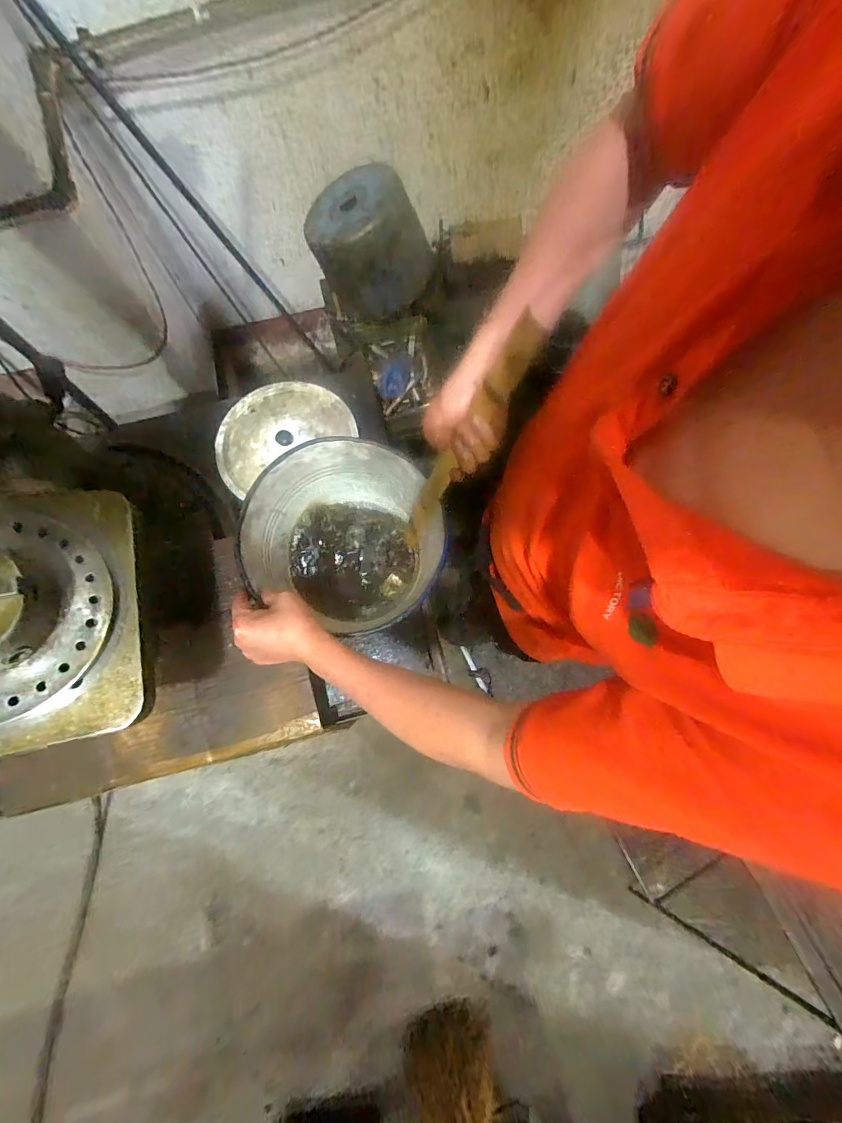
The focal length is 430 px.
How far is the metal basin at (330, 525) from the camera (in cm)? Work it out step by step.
Endpoints: (237, 537), (446, 537)
Actual size ≈ 28.2 cm
Size in the image = 446 - 237 = 209 px
Depth = focal length × actual size / size in the image = 430 × 28.2 / 209 = 58.0 cm
